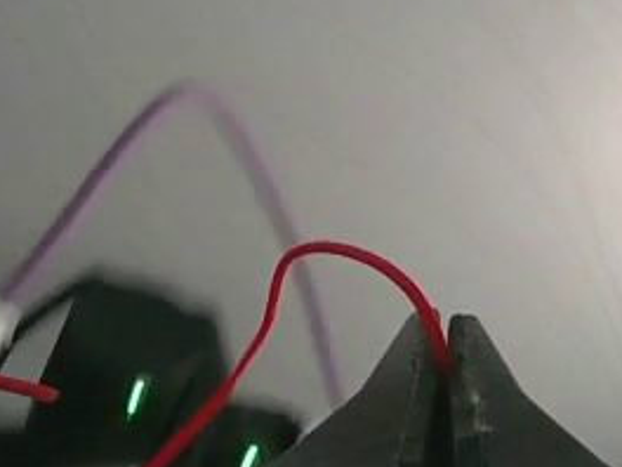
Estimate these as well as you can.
Pixel 573,71 lies at roughly 82.4 centimetres from the camera.
Pixel 111,97 lies at a distance from pixel 573,71 of about 41.7 centimetres.
In this image, the depth of pixel 15,88 is roughly 84.8 centimetres.
